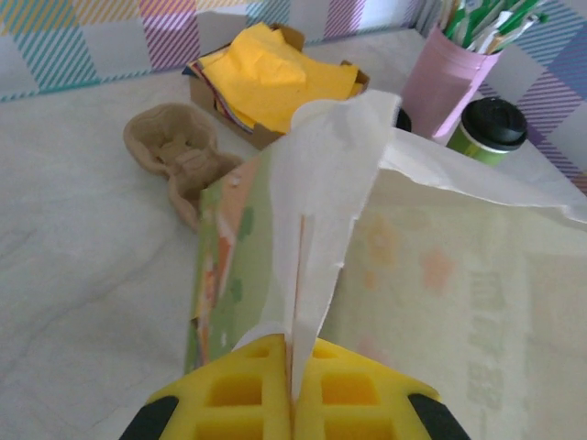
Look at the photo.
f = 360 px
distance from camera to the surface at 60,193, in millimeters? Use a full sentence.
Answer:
In camera coordinates, the surface at 60,193 has a depth of 459 mm.
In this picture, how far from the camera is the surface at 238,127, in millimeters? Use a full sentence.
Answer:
The image puts the surface at 238,127 at a depth of 539 mm.
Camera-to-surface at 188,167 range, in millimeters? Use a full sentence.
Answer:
Seen from the camera, the surface at 188,167 lies at a depth of 440 mm.
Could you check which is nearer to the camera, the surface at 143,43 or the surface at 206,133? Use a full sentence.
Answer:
Between the surface at 143,43 and the surface at 206,133, the one more in the foreground is the surface at 206,133.
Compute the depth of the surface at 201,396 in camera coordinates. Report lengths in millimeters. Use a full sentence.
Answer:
From the lens, the surface at 201,396 is about 64 mm away.
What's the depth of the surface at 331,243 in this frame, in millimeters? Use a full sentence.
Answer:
The surface at 331,243 sits 78 mm from the camera.
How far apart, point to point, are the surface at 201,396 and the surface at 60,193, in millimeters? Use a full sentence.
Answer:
The vector from the surface at 201,396 to the surface at 60,193 has a length of 488 mm.
